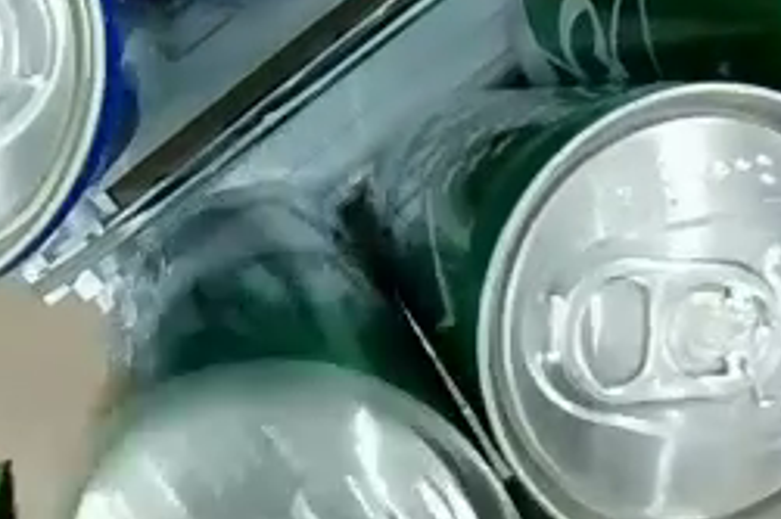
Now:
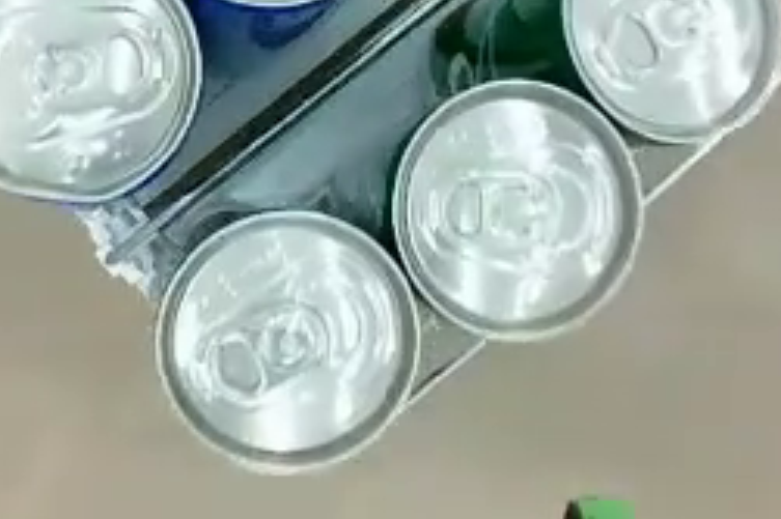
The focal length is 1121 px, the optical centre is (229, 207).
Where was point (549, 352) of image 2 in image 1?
hidden
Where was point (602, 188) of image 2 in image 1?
out of view
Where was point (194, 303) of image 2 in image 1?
[101, 491]
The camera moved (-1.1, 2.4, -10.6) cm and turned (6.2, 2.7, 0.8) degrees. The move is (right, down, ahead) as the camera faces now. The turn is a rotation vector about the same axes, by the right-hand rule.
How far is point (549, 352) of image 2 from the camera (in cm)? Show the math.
Same point in image 1: hidden, so can't triangulate
Estimated depth ≈ 36.3 cm
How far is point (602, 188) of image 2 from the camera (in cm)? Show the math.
Same point in image 1: out of view, so can't triangulate
Estimated depth ≈ 21.8 cm
